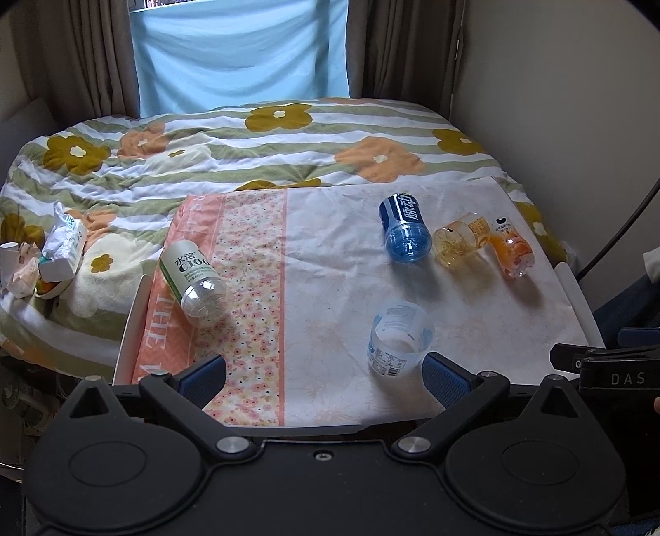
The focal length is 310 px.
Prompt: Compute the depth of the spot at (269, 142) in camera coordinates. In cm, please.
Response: Approximately 96.1 cm.

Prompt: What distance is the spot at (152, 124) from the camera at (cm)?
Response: It's about 104.8 cm away.

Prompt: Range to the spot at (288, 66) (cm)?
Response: I'd say 127.2 cm.

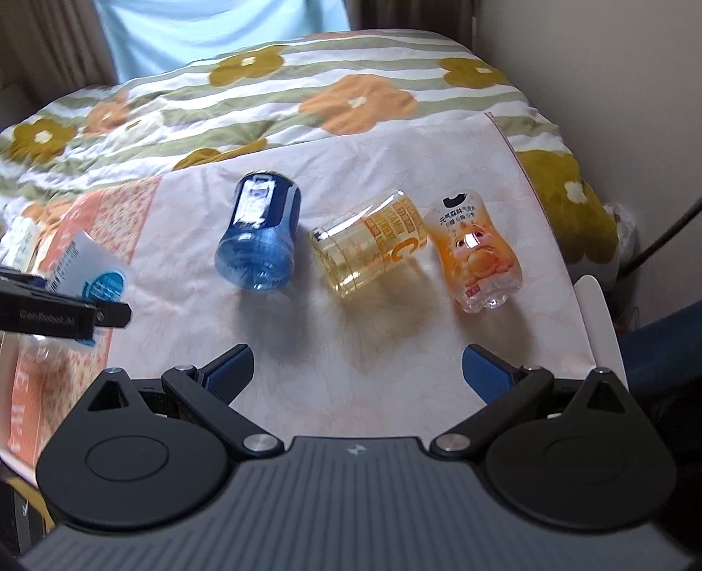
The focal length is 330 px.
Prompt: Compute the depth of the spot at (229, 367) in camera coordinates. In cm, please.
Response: Approximately 10.6 cm.

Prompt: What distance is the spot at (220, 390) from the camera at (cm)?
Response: It's about 9.9 cm away.

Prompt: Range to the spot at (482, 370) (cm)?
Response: I'd say 11.4 cm.

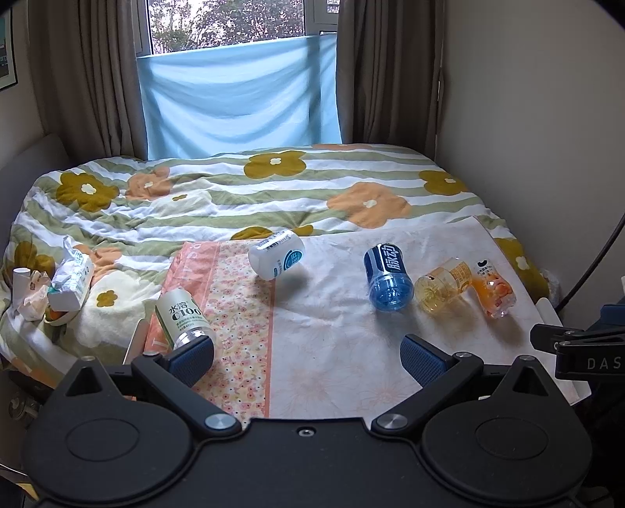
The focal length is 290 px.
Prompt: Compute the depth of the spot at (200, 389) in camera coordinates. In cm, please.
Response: Approximately 33.0 cm.

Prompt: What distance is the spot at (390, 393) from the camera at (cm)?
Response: It's about 32.3 cm away.

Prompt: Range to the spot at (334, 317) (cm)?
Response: I'd say 41.1 cm.

